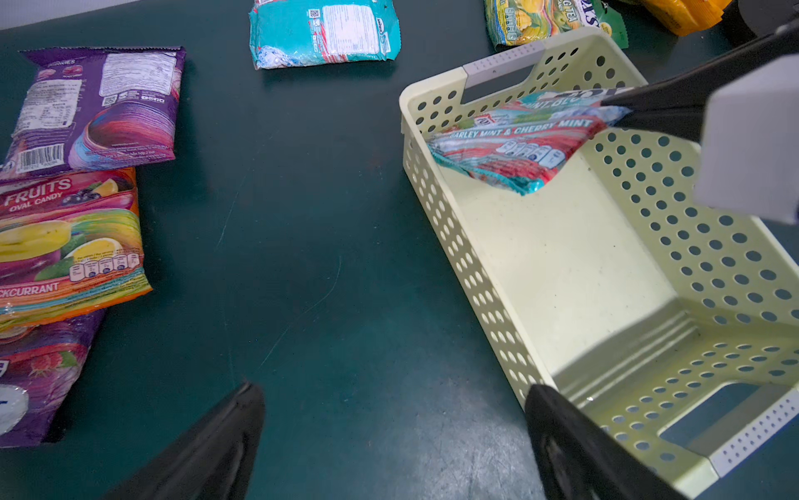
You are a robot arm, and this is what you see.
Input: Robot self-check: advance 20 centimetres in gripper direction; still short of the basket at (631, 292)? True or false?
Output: false
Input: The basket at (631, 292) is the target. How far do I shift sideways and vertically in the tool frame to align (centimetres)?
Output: 22.4 right; 7.2 down
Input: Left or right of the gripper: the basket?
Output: right
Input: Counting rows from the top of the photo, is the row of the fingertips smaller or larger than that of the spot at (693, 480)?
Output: smaller
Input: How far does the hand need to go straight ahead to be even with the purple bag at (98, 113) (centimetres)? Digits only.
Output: 21.7
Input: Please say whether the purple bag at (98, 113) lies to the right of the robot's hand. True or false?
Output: false
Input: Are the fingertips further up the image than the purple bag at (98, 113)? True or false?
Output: false
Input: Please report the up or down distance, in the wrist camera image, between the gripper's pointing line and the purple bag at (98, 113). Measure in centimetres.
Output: 7.1 up
